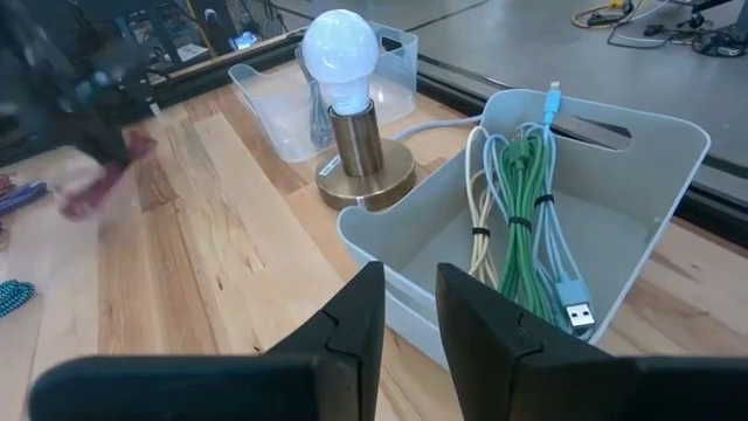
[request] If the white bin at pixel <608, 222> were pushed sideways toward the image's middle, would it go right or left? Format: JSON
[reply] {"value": "left"}
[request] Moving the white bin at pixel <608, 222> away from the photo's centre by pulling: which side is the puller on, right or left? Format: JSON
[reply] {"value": "right"}
